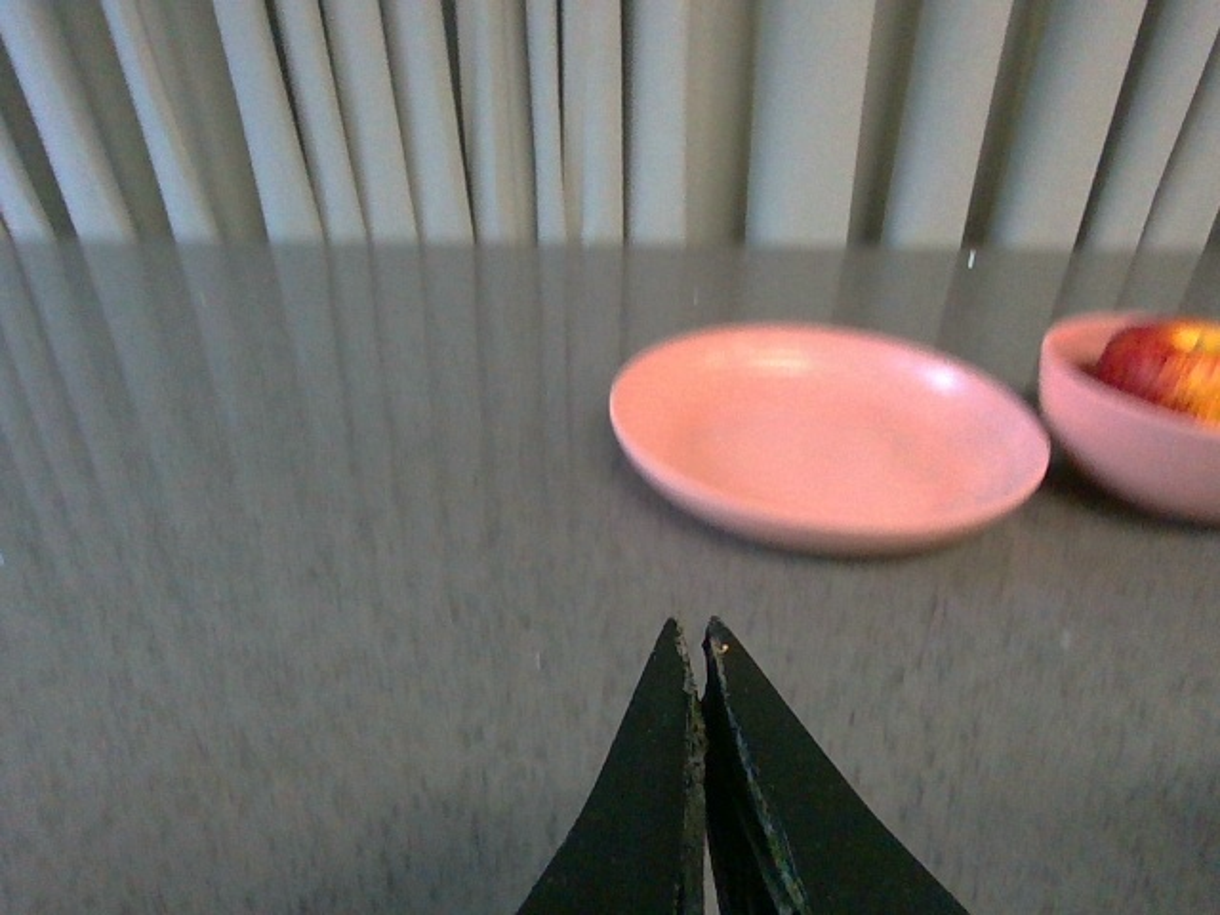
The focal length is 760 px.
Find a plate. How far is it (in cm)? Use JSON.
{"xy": [807, 437], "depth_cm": 37.5}
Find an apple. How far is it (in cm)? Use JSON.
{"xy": [1158, 361], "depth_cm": 32.2}
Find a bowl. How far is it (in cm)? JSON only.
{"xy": [1146, 452], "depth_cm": 29.0}
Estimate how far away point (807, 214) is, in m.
0.702
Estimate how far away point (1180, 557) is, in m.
0.303
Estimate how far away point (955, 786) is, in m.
0.212
